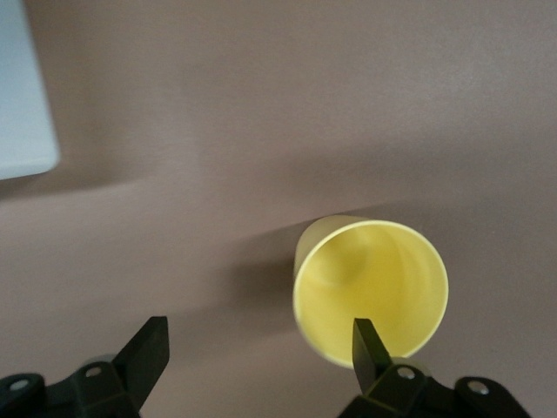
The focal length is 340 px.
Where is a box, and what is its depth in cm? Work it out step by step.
Pixel: (22, 105)
Edge pixels: (30, 25), (30, 175)
Size in the image = 175 - 25 = 150 px
True size ≈ 9.3 cm
Distance = focal length × true size / size in the image = 340 × 9.3 / 150 = 21.1 cm
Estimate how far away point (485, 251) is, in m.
0.25
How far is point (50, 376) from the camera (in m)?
0.24
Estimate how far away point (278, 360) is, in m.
0.25
